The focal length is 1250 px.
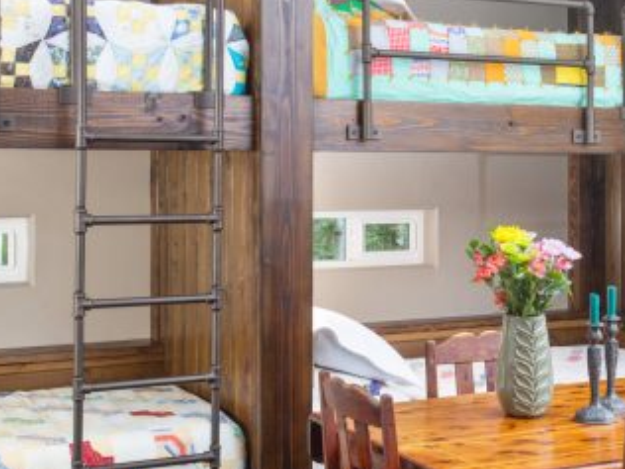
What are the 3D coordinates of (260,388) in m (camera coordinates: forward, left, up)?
(4.14, 0.17, -0.51)

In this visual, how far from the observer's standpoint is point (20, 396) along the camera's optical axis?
469 centimetres

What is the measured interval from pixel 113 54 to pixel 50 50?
192 mm

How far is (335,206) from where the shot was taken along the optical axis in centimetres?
551

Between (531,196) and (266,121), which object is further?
(531,196)

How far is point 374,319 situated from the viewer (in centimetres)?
563

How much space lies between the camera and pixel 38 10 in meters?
3.89

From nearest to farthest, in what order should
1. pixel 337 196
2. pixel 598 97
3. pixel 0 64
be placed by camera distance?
1. pixel 0 64
2. pixel 598 97
3. pixel 337 196

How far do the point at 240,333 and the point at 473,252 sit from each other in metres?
1.28

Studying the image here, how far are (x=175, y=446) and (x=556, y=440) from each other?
4.78ft

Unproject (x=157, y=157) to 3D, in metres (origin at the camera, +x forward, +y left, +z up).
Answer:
(5.15, 0.63, 0.31)

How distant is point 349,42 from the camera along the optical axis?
14.1ft

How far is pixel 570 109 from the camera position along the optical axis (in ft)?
15.1

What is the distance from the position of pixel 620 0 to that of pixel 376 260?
1.72 m

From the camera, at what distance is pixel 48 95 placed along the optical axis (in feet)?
12.8

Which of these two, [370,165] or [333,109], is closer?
[333,109]

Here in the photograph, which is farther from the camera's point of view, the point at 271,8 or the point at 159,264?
the point at 159,264

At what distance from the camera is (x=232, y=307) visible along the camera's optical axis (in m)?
4.40

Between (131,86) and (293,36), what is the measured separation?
0.55 meters

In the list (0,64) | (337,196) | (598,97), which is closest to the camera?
(0,64)

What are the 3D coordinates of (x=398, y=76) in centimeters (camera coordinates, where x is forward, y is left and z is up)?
(430, -30, 54)

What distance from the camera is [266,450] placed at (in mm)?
4140

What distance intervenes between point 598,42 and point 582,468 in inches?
89.3
